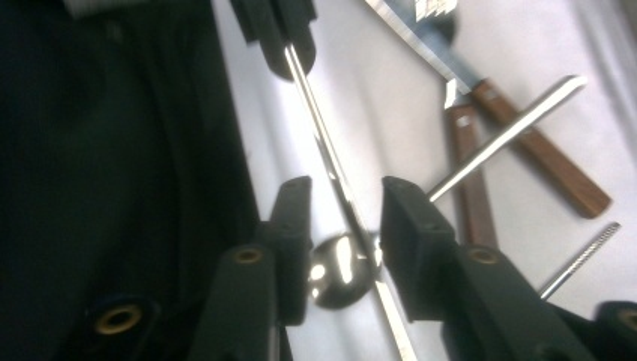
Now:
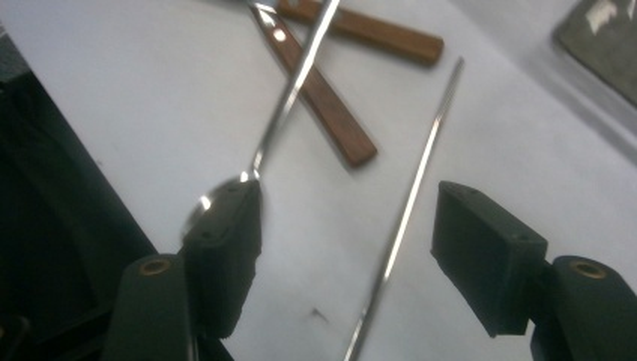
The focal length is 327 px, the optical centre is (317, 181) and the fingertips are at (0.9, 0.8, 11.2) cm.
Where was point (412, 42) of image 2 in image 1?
[583, 191]
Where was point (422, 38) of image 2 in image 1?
[594, 190]
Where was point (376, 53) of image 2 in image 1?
[540, 178]
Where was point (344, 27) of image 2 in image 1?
[527, 145]
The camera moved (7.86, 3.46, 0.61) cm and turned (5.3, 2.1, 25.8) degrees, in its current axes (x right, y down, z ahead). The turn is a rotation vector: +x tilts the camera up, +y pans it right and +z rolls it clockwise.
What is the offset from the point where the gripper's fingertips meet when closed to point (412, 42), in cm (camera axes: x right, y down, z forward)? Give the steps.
In image 1: (583, 191)
Lens distortion: small
Corrected for the turn = (583, 191) rotated by (-5.3, -2.1, -25.8) degrees = (547, 109)
Parallax in x = 547 - 412 = 135 px
Pixels from centre = 547 - 317 = 230 px
Depth = (focal length * move right - pixels from centre * move ahead) / parallax = (327 * 7.86 - 230 * 0.61) / 135 = (2570.22 - 140.3) / 135 = 2429.92 / 135 = 18.0 cm
Right of the camera = (x - centre x) * depth / focal length = (412 - 317) * 18.0 / 327 = 5.2 cm
Down from the camera = (y - centre y) * depth / focal length = (42 - 181) * 18.0 / 327 = -7.7 cm
From the fingertips = (right, down, depth) - fingertips = (5.2, -7.7, 18.0) - (0.9, 0.8, 11.2) = (4.3, -8.5, 6.8) cm
Between the fingers? no
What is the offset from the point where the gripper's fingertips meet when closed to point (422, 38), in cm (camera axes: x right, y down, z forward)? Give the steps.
In image 1: (594, 190)
Lens distortion: small
Corrected for the turn = (594, 190) rotated by (-5.3, -2.1, -25.8) degrees = (556, 104)
Parallax in x = 556 - 422 = 134 px
Pixels from centre = 556 - 317 = 239 px
Depth = (focal length * move right - pixels from centre * move ahead) / parallax = (327 * 7.86 - 239 * 0.61) / 134 = (2570.22 - 145.79) / 134 = 2424.43 / 134 = 18.1 cm
Right of the camera = (x - centre x) * depth / focal length = (422 - 317) * 18.1 / 327 = 5.8 cm
Down from the camera = (y - centre y) * depth / focal length = (38 - 181) * 18.1 / 327 = -7.9 cm
From the fingertips = (right, down, depth) - fingertips = (5.8, -7.9, 18.1) - (0.9, 0.8, 11.2) = (4.9, -8.7, 6.9) cm
Between the fingers? no
